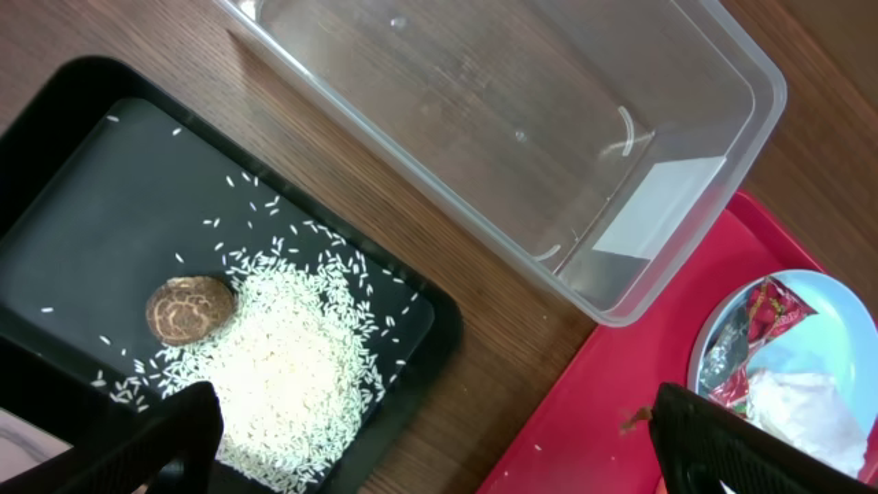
Query: Should an alarm that triggers when the white tissue at pixel <797, 409> is left of the gripper in the camera view stay silent?
Result: yes
Query: Measuring the gap starting at the white tissue at pixel <797, 409> and ending at the gripper, which direction would the ruler point, from the camera's view, left or right?
Result: left
